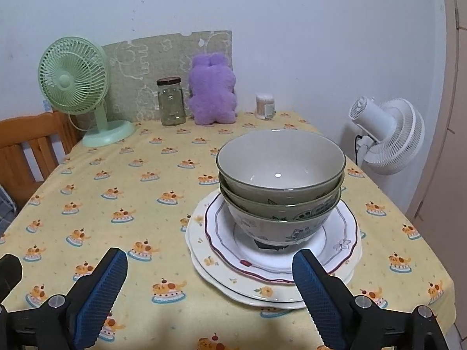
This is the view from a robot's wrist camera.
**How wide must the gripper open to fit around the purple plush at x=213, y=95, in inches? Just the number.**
5.1

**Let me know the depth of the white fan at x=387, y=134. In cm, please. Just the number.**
62.4

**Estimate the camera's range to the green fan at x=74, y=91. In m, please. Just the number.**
0.498

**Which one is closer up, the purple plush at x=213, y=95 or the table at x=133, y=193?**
table

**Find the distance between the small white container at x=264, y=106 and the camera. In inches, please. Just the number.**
26.8

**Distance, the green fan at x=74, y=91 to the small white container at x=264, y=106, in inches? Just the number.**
21.0

